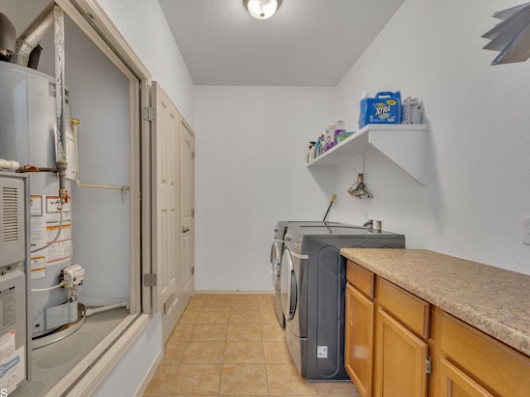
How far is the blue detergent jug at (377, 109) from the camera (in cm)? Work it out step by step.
Endpoints: (359, 109), (402, 109)
Actual size ≈ 27.6 cm
Apparent size = 402 - 359 = 43 px
Focal length ≈ 260 px
Depth = focal length · actual size / apparent size = 260 · 27.6 / 43 = 166.9 cm
